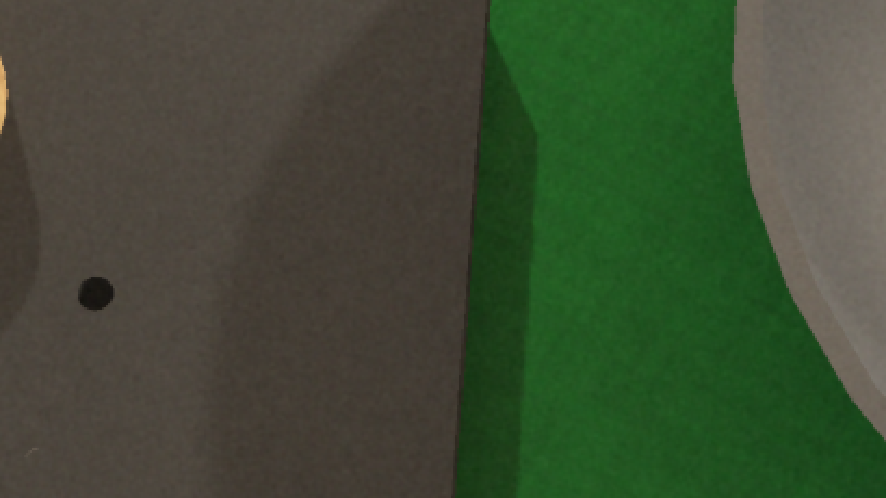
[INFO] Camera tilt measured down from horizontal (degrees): 65
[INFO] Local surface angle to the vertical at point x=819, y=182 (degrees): 38
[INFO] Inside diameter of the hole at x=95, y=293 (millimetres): 4
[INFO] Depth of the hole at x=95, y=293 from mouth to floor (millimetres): 4
